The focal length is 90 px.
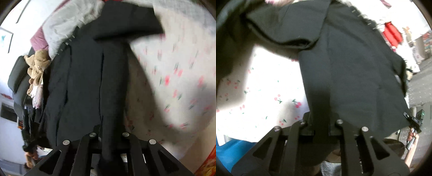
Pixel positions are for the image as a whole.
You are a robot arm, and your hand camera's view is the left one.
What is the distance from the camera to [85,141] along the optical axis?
69 mm

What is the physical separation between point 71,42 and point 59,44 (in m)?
0.35

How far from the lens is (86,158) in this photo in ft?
0.15

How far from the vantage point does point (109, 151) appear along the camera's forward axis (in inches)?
2.61

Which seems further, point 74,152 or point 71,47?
point 71,47

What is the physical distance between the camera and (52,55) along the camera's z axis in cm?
80.2

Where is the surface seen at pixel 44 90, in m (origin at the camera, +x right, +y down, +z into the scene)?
(-0.445, 0.011, 0.496)

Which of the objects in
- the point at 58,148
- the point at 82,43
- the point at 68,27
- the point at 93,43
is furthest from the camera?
the point at 68,27

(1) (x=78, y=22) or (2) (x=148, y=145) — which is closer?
(2) (x=148, y=145)

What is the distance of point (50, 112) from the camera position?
0.35 m

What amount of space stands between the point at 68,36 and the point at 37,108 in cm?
70.1

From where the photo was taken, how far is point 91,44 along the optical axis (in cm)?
33.4

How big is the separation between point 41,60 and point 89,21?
2.102ft

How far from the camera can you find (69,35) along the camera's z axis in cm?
66.8

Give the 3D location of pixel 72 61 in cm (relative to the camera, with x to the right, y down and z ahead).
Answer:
(-18.6, -14.3, 41.9)

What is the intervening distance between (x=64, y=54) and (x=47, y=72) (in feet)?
0.72

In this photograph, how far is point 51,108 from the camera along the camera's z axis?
1.191 feet
